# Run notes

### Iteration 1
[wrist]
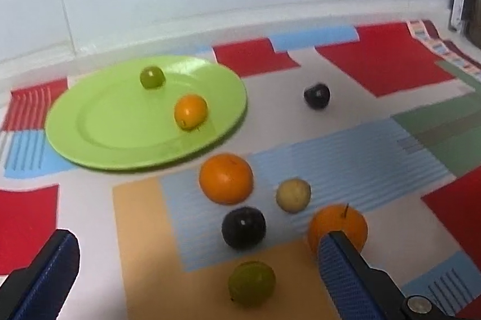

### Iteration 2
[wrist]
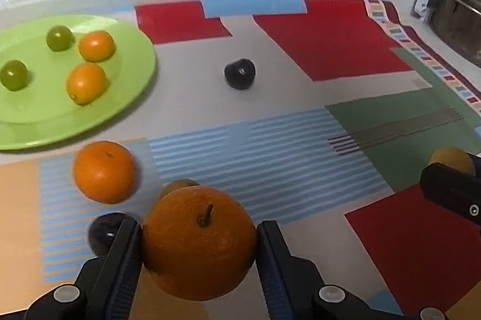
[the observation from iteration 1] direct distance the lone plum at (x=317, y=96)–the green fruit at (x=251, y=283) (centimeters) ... 23.1
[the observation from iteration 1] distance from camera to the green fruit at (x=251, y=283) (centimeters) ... 18.8
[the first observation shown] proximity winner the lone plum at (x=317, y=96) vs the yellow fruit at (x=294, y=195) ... yellow fruit
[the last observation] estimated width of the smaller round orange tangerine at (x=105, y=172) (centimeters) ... 4.3
